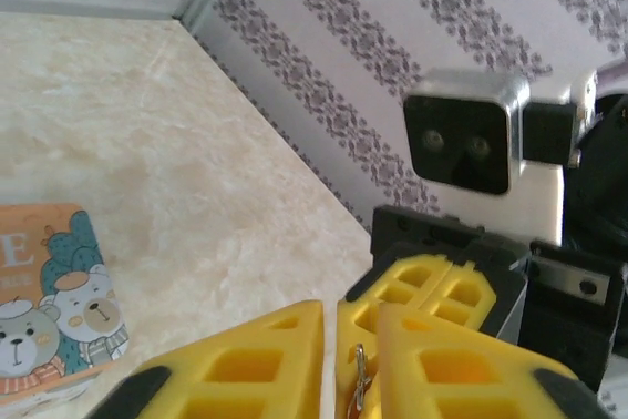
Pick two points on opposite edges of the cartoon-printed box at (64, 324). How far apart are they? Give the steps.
Physical size ≈ 13.8 cm
Edge pixels: (64, 204), (64, 400)
Size in the image = 400 - 204 = 196 px
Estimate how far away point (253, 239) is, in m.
0.548
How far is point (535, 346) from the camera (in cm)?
16.9
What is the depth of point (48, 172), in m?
0.423
